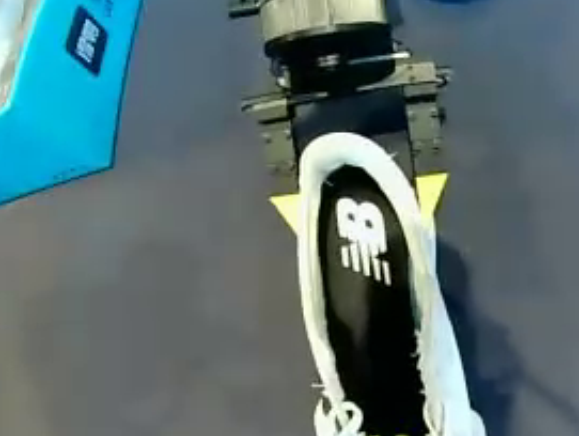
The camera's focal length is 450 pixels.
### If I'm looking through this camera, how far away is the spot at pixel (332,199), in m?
0.298 m

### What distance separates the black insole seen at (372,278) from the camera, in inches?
11.1 in

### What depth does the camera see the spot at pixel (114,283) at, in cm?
38.2 cm

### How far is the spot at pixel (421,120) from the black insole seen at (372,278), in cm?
10.5 cm

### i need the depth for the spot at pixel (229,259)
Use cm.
35.6 cm

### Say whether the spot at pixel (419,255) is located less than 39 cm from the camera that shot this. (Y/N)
Y

